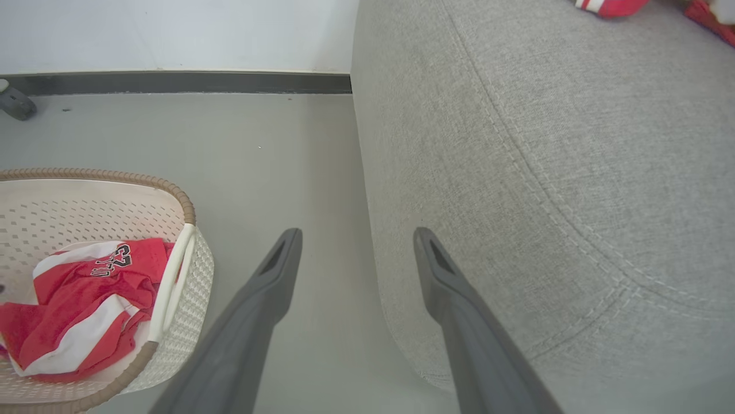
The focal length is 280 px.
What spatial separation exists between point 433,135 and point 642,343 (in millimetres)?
158

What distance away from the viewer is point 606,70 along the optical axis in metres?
0.15

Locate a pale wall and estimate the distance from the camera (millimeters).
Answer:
(172, 29), 456 millimeters

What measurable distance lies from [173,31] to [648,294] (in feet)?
2.25

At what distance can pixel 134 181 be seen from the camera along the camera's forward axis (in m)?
0.29

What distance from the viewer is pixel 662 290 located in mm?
115

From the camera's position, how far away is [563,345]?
13.3 centimetres

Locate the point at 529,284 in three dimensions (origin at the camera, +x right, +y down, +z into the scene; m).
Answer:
(0.078, 0.027, 0.135)

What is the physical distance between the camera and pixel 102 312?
1.048 feet

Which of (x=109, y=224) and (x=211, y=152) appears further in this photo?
(x=211, y=152)

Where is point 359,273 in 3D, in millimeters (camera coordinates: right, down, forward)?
(-14, 67, 427)

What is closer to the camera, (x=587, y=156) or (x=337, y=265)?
(x=587, y=156)

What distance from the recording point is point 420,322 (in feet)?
0.69

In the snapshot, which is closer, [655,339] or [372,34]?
[655,339]

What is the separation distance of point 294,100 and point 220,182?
24.2 centimetres

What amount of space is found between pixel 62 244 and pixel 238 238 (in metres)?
0.23

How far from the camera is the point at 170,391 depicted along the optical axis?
5.4cm

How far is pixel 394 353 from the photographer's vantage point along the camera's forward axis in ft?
1.25
